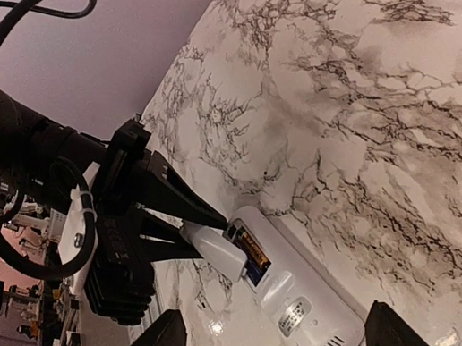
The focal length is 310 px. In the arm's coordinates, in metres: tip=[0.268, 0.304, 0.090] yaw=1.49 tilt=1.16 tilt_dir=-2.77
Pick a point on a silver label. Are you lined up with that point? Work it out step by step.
Silver label: at (299, 308)
Where the gripper would land, going straight down: (385, 315)
Offset right in the image ~ -0.043 m
Offset up in the image ~ 0.009 m
Image right, in the arm's axes = (cos(yaw), sin(yaw)) = (cos(1.49), sin(1.49)) = (0.081, 0.997)
Image up, in the arm's axes = (-sin(yaw), cos(yaw)) = (-0.997, 0.081)
Move = offset right * image right + offset up * image up = -0.043 * (0.081, 0.997) + 0.009 * (-0.997, 0.081) = (-0.012, -0.042) m
Goal = tip + move = (0.268, 0.304) + (-0.012, -0.042) = (0.256, 0.262) m
Distance to move = sqrt((-0.012)**2 + (-0.042)**2) = 0.044 m
Lined up (within 0.02 m)? 0.044 >= 0.02, so no
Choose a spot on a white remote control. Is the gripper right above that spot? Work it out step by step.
White remote control: at (321, 329)
Where the gripper would land, going straight down: (385, 315)
Offset right in the image ~ -0.029 m
Offset up in the image ~ -0.003 m
Image right, in the arm's axes = (cos(yaw), sin(yaw)) = (cos(1.49), sin(1.49)) = (0.081, 0.997)
Image up, in the arm's axes = (-sin(yaw), cos(yaw)) = (-0.997, 0.081)
Move = offset right * image right + offset up * image up = -0.029 * (0.081, 0.997) + (-0.003) * (-0.997, 0.081) = (0.001, -0.029) m
Goal = tip + move = (0.268, 0.304) + (0.001, -0.029) = (0.269, 0.275) m
Distance to move = sqrt(0.001**2 + (-0.029)**2) = 0.029 m
Lined up (within 0.02 m)? 0.029 >= 0.02, so no
